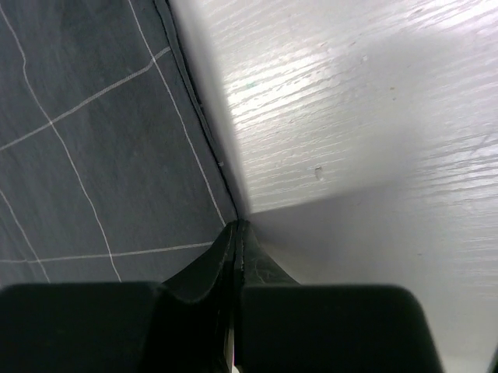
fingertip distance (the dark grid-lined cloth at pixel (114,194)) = 8.2 cm.
